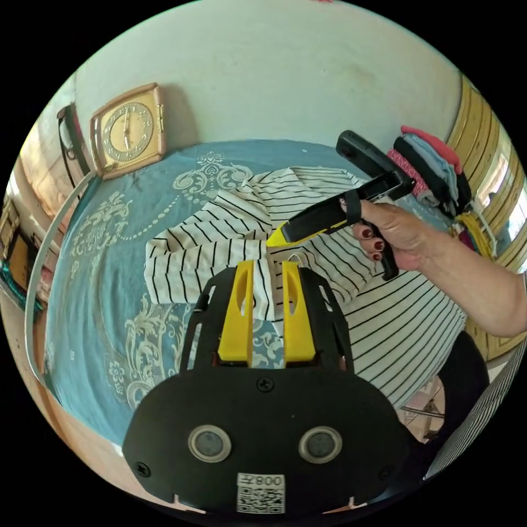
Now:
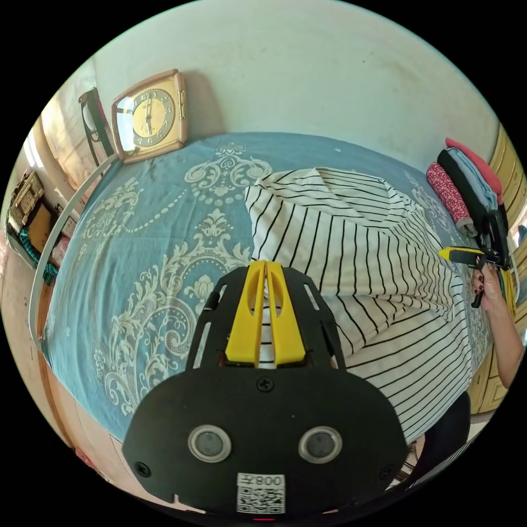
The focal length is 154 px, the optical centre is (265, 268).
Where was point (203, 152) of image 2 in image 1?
[185, 162]
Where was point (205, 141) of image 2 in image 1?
[183, 152]
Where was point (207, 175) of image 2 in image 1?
[195, 181]
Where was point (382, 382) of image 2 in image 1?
[381, 323]
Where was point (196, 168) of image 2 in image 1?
[182, 176]
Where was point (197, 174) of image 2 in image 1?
[185, 182]
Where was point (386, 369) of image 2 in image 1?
[381, 312]
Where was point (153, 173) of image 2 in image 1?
[139, 184]
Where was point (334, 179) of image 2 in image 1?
[306, 175]
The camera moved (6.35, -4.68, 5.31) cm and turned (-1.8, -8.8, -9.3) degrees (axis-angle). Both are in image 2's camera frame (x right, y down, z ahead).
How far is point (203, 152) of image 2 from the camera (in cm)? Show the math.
In image 1: (185, 162)
Lens distortion: too large to triangulate
Estimated depth ≈ 48.4 cm
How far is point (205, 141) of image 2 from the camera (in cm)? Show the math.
In image 1: (183, 152)
Lens distortion: too large to triangulate
Estimated depth ≈ 53.3 cm
